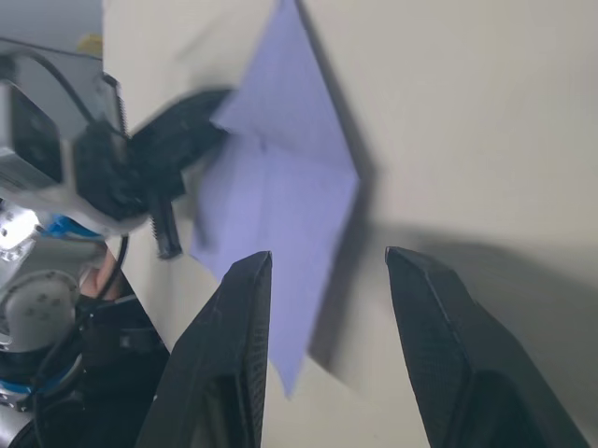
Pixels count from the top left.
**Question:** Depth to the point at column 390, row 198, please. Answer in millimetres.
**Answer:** about 111mm

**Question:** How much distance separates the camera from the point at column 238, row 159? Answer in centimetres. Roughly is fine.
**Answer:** about 20cm

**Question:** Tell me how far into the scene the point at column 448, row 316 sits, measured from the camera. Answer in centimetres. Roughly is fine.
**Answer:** about 6cm

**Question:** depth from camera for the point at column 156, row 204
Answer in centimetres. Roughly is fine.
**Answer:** about 21cm

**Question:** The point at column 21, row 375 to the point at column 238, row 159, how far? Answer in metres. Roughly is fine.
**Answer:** about 0.25m

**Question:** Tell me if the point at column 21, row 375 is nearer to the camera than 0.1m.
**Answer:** nope

